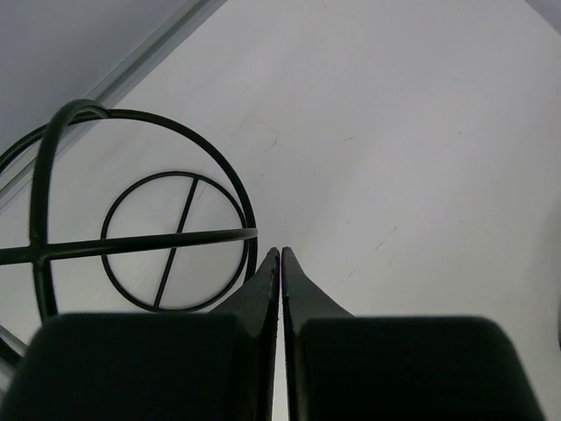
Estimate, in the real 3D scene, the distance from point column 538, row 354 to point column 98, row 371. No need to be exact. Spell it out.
fifty-two centimetres
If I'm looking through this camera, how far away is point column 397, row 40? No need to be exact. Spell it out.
forty-three centimetres
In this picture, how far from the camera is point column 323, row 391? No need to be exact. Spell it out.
three centimetres
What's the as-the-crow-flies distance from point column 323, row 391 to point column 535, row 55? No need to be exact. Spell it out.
sixty centimetres
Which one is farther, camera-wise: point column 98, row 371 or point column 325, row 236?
point column 325, row 236
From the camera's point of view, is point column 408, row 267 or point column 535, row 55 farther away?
point column 535, row 55
